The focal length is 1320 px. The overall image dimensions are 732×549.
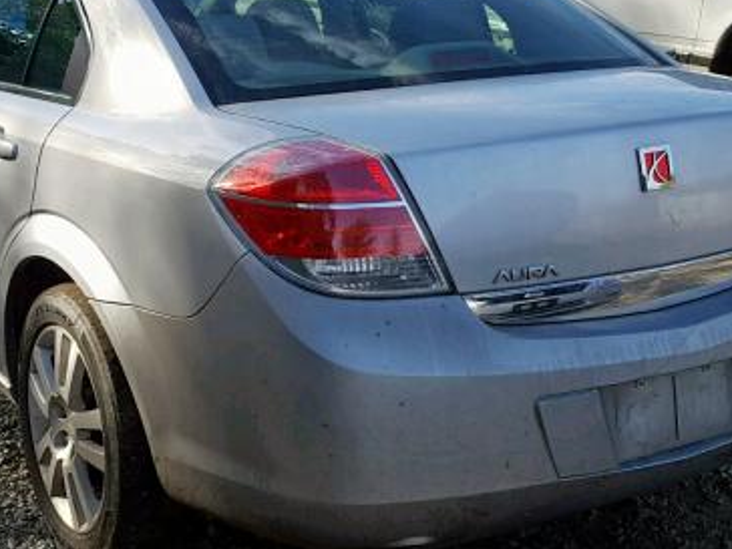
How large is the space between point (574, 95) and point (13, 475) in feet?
6.55

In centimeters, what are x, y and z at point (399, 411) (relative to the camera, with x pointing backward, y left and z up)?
(-253, -6, -26)

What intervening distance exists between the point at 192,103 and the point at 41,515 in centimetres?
126

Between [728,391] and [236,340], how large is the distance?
3.56ft

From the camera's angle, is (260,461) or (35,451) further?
(35,451)

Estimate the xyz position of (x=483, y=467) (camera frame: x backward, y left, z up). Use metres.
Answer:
(-2.60, -0.23, -0.38)

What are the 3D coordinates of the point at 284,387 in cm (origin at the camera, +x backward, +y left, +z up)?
(-256, 16, -22)

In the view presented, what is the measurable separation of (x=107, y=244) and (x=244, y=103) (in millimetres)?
442

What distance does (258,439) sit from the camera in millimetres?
2630

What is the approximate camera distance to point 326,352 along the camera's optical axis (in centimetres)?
251

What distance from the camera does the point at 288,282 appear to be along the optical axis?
2558mm

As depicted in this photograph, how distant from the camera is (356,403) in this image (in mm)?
2512

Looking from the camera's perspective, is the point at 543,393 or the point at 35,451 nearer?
the point at 543,393

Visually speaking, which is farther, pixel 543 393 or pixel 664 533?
pixel 664 533

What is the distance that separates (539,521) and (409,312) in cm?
54

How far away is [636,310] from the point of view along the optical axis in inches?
110

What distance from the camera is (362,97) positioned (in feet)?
9.90

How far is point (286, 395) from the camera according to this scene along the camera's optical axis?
8.40 ft

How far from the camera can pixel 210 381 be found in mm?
2668

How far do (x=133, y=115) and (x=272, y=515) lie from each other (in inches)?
39.2

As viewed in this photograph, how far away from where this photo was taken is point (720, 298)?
292 cm
